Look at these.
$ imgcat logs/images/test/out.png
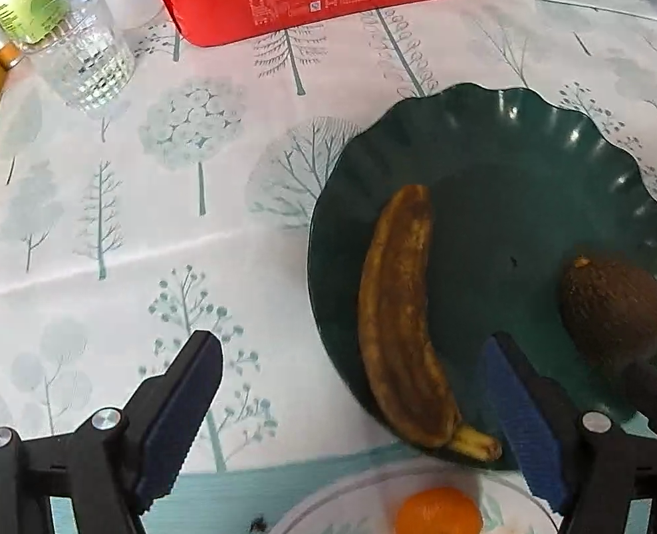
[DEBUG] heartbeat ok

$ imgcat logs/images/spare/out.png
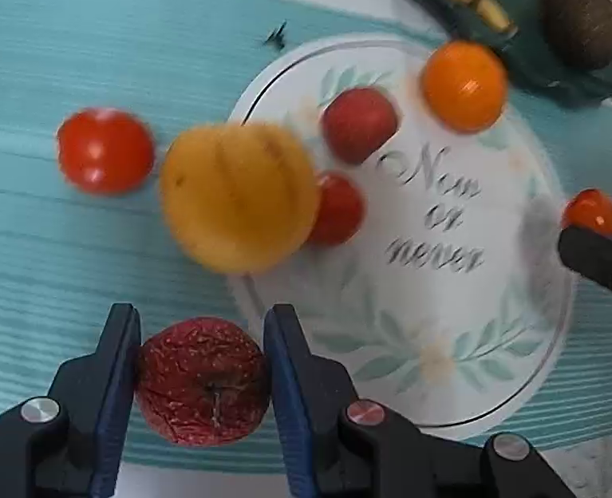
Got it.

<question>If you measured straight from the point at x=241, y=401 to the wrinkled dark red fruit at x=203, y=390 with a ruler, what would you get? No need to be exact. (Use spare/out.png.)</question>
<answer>0.01m</answer>
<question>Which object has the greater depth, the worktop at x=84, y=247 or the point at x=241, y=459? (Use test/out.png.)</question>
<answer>The worktop at x=84, y=247</answer>
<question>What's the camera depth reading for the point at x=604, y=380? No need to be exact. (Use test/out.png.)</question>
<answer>0.20m</answer>
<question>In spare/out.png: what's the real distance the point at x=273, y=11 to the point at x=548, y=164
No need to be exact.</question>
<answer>0.18m</answer>
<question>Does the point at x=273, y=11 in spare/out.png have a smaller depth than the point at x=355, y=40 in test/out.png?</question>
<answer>Yes</answer>
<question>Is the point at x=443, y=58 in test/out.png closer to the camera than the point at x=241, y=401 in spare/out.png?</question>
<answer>No</answer>
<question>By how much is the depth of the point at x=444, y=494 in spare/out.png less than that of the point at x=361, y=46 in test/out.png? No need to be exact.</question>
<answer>0.22m</answer>
